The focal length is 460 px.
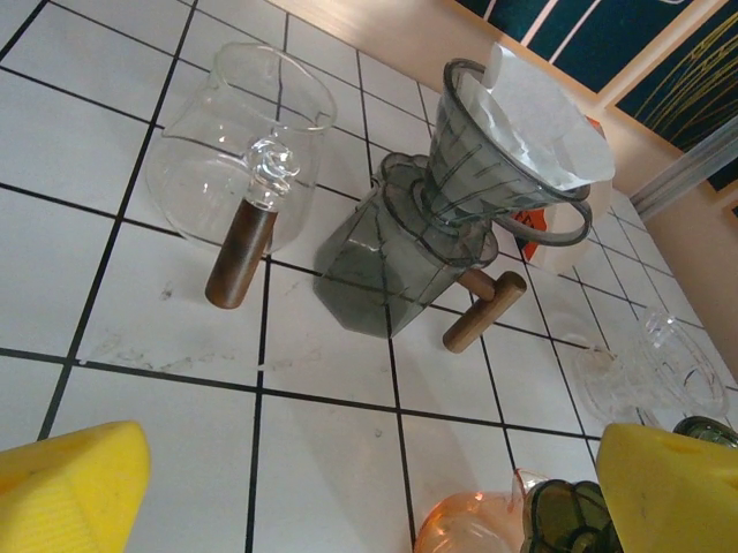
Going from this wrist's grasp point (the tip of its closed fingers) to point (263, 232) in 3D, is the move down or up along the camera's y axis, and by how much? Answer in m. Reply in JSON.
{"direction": "up", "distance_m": 0.059}

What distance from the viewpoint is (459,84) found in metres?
0.226

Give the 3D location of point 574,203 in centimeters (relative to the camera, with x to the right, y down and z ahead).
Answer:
(11.4, -4.1, 24.8)

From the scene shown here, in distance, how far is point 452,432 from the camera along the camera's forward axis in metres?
0.329

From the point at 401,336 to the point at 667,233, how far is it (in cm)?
73.8

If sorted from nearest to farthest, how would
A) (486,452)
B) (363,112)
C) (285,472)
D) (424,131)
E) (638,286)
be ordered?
(285,472)
(486,452)
(363,112)
(424,131)
(638,286)

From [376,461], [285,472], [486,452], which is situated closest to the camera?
[285,472]

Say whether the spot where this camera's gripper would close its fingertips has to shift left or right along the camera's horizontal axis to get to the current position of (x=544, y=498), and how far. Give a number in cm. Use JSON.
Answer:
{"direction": "right", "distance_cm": 8.2}

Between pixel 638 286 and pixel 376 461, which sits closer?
pixel 376 461

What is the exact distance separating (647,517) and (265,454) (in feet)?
0.691

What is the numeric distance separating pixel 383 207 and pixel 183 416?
0.160 metres

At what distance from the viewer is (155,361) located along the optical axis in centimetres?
25.0

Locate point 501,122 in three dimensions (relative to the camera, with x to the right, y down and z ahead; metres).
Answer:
(0.061, -0.071, 0.205)

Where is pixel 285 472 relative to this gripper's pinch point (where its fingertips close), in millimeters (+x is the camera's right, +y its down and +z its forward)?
(-47, 73, 158)

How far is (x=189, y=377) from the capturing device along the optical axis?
255mm

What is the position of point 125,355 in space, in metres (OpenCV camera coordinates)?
(-0.130, 0.041, 0.243)

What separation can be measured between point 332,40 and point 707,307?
2.379 feet

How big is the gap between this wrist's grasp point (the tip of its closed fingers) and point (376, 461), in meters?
0.208

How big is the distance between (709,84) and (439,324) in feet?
2.194

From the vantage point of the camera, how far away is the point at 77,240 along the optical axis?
0.265 metres

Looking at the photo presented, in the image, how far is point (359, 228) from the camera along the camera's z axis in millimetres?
295

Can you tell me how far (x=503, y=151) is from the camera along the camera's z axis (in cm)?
21.3

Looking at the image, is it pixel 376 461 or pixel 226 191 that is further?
pixel 226 191

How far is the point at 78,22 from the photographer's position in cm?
36.6

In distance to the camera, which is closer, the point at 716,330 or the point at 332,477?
the point at 332,477

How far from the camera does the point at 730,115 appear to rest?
2.488 ft

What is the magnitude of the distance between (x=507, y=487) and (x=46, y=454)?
1.045 feet
